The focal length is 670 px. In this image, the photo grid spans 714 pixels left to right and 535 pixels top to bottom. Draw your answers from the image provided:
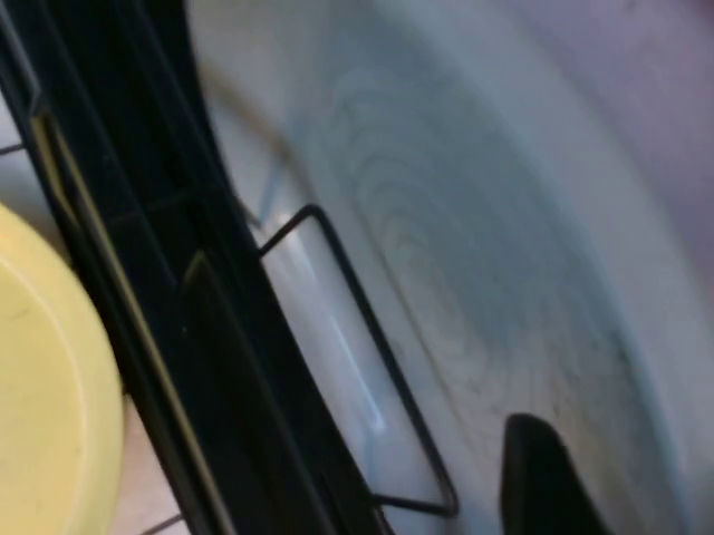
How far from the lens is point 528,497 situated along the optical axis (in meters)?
0.085

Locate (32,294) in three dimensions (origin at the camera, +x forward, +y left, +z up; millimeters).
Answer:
(256, 119, -7)

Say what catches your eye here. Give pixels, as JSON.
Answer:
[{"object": "rack", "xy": [167, 279]}]

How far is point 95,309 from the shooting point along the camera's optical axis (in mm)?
260

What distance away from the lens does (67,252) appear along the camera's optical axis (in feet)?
0.908

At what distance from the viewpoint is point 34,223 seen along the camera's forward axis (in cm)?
27.8

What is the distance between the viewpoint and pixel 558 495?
0.085 meters

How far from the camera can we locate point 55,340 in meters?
0.257

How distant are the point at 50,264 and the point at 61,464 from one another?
2.90 inches

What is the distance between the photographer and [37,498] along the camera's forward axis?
24.7 cm

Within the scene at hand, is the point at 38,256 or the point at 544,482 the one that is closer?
the point at 544,482

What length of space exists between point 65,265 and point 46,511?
0.294 ft

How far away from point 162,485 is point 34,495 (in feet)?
0.152

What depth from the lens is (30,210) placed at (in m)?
0.279

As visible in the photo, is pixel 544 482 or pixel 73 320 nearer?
pixel 544 482

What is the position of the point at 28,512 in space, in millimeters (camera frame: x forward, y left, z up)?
(246, 116, -86)

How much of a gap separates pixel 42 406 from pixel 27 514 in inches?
1.52
